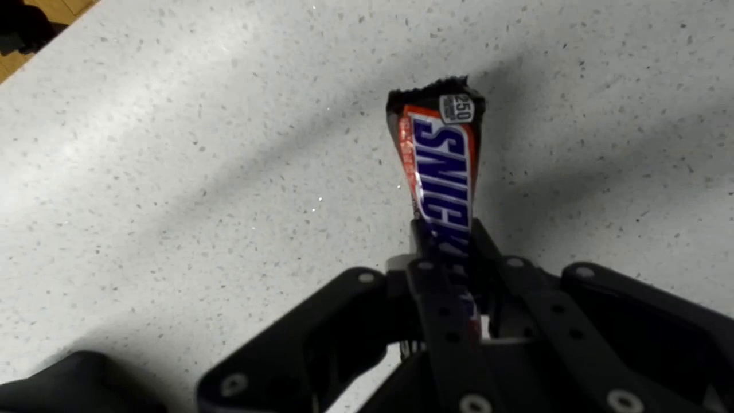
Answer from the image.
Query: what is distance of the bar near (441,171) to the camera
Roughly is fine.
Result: 15 cm
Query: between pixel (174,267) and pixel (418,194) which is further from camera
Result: pixel (174,267)
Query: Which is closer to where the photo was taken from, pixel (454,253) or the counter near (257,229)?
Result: pixel (454,253)
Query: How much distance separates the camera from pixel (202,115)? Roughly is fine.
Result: 21 cm
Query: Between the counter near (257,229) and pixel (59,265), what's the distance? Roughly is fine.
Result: 12 cm
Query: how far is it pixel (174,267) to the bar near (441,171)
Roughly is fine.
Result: 17 cm
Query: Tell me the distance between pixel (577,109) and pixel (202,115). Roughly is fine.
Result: 18 cm
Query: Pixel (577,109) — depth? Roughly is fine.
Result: 20 cm
